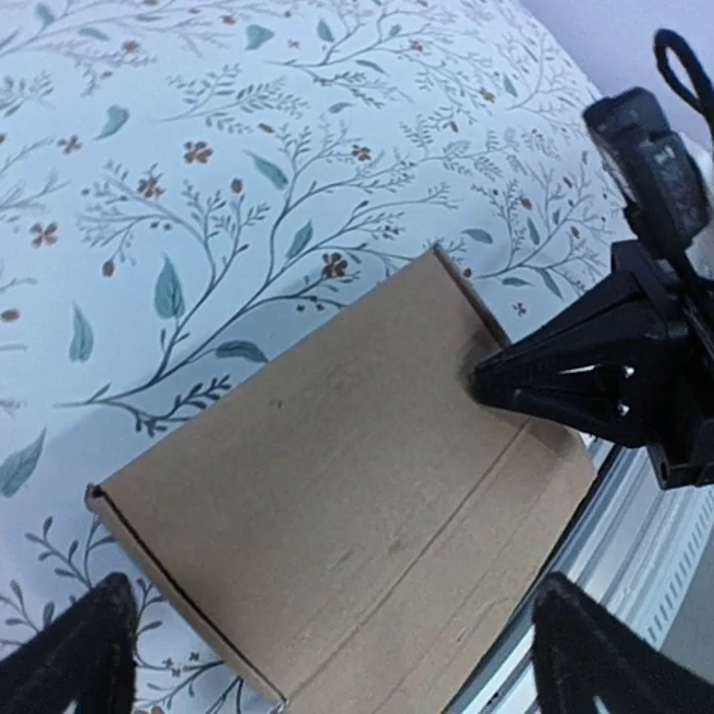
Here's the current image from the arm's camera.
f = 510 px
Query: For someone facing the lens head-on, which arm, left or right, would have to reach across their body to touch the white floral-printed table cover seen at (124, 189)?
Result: left
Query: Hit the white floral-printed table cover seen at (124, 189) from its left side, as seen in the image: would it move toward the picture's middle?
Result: yes
